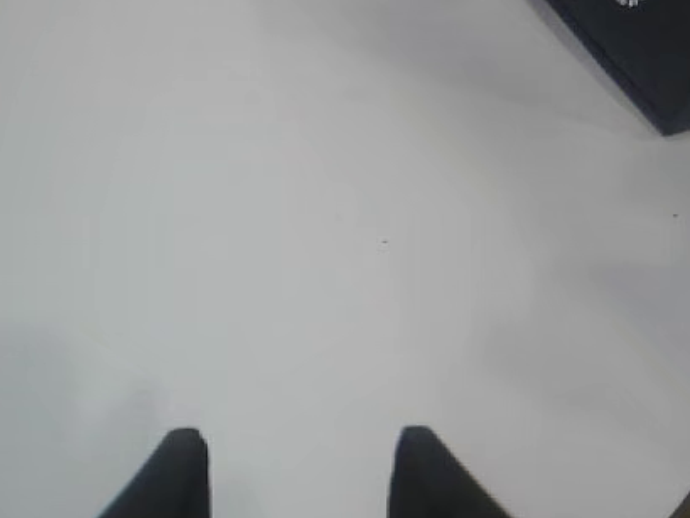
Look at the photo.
[request] In terms of distance from the camera, does the spot at x=31, y=474 exceed the spot at x=289, y=284?
[reply] no
[request] In terms of distance from the camera, does the spot at x=608, y=247 exceed the spot at x=93, y=110?
[reply] no
[request] In terms of distance from the camera, does the spot at x=670, y=122 exceed the spot at x=405, y=409?
[reply] yes
[request] Tell me the distance between the camera and the spot at x=5, y=409. In cm, please.
[reply] about 31.1 centimetres
[request] The spot at x=670, y=122 from the spot at x=405, y=409, distance (cm)?
[reply] about 17.7 centimetres
